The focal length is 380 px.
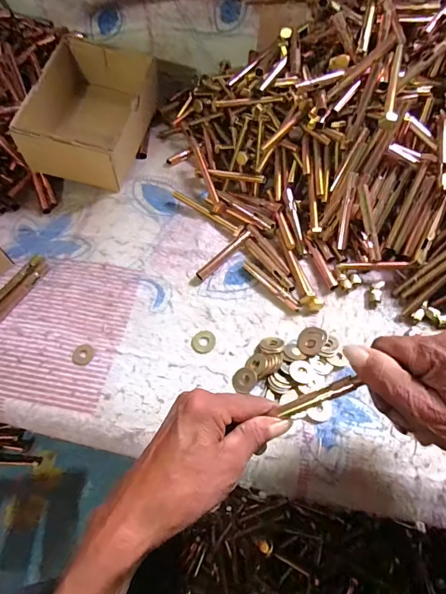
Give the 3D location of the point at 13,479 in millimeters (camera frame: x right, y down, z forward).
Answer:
(-439, 384, 801)

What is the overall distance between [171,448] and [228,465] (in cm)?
3.9

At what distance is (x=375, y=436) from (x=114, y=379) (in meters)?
0.26

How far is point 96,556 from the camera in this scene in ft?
0.73

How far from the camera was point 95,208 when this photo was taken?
19.97 inches

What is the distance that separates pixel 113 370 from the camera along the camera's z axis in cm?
39.1

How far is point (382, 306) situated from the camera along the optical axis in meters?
0.42

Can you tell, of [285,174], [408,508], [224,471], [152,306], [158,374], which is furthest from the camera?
[285,174]

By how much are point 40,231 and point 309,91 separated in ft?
1.24

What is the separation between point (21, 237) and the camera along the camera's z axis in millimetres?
495

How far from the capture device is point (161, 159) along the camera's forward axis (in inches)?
21.67

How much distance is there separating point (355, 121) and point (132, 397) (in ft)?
1.26

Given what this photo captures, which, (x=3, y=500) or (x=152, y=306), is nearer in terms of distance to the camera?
(x=152, y=306)

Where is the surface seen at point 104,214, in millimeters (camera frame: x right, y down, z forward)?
(-155, -108, 497)

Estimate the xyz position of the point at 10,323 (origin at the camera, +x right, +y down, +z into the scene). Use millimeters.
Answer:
(-234, 30, 420)

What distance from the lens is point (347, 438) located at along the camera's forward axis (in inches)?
13.57

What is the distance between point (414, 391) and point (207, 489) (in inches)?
5.68

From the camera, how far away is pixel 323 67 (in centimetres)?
48.6

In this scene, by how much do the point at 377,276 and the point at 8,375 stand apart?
0.41m

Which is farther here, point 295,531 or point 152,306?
point 295,531

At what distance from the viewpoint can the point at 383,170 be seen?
1.429 ft

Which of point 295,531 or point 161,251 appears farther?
point 295,531

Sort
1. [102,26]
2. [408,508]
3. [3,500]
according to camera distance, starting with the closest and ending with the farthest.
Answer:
[408,508]
[102,26]
[3,500]
